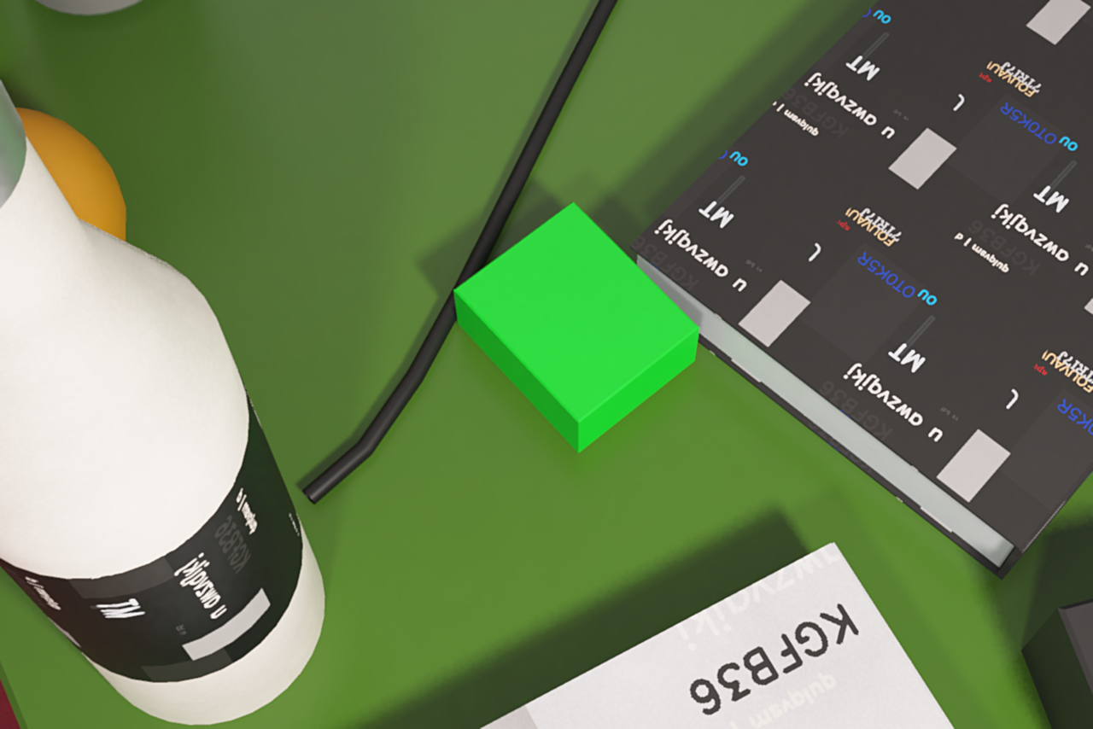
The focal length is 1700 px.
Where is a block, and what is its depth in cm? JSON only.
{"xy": [575, 325], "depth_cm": 44.8}
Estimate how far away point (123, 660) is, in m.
0.373
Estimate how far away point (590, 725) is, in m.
0.399
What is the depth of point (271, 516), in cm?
36.2
